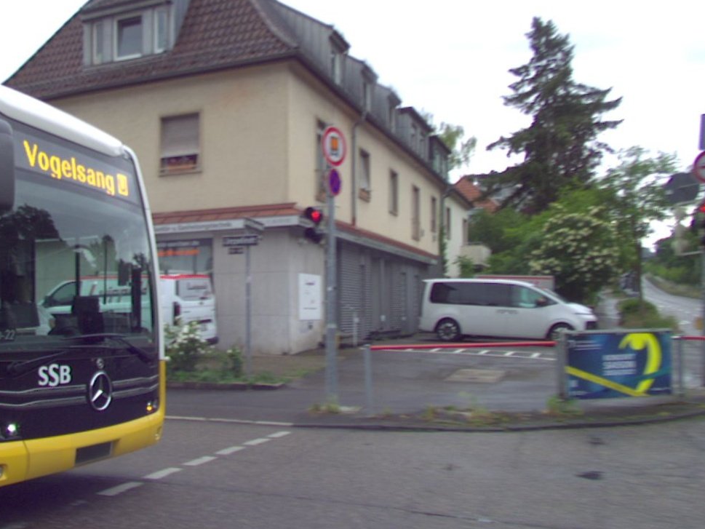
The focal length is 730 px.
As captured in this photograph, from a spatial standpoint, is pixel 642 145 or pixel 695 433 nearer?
pixel 695 433

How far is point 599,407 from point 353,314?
11.6m

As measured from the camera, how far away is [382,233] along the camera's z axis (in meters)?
25.9

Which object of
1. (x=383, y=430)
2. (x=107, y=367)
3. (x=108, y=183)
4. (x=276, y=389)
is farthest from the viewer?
(x=276, y=389)

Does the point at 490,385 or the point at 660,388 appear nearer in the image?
the point at 660,388

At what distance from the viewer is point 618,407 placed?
1128 cm

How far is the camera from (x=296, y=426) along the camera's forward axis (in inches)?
398

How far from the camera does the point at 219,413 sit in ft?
35.7

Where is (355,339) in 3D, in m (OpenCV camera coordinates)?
(0.03, 2.04, 20.61)

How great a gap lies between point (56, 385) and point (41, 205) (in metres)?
1.42

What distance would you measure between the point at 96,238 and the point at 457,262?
35.1 meters

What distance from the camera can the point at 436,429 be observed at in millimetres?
9783

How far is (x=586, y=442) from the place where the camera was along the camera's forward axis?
9250 mm

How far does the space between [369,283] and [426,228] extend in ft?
32.7

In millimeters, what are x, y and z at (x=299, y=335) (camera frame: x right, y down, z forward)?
(-1324, 1697, 18016)

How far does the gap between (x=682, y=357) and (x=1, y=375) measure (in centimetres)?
976

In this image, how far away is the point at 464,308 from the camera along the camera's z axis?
2351 centimetres

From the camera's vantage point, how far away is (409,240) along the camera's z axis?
97.9ft

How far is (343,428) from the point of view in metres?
9.80

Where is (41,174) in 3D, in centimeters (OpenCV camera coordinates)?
(-253, -73, 562)

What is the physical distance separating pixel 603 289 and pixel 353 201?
1648 cm

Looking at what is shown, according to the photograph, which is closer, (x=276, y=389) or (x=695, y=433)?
(x=695, y=433)

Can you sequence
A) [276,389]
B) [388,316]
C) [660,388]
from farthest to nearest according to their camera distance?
[388,316]
[276,389]
[660,388]
